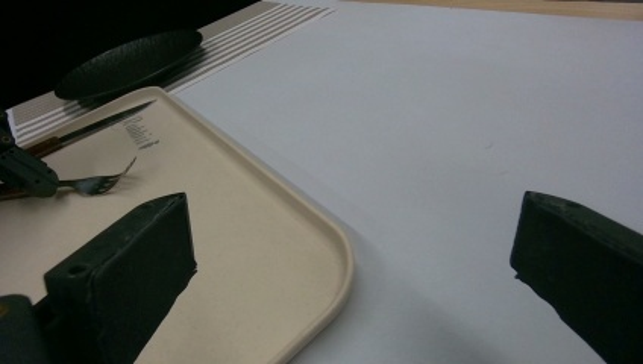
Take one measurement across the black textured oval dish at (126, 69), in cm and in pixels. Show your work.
Real size ≈ 19.6 cm
Opposite edges: (54, 93), (199, 43)
Size in pixels = √((199 − 54)² + (93 − 43)²) = 153 px
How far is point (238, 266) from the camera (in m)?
0.177
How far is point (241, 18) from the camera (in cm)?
58.0
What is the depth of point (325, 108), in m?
0.289
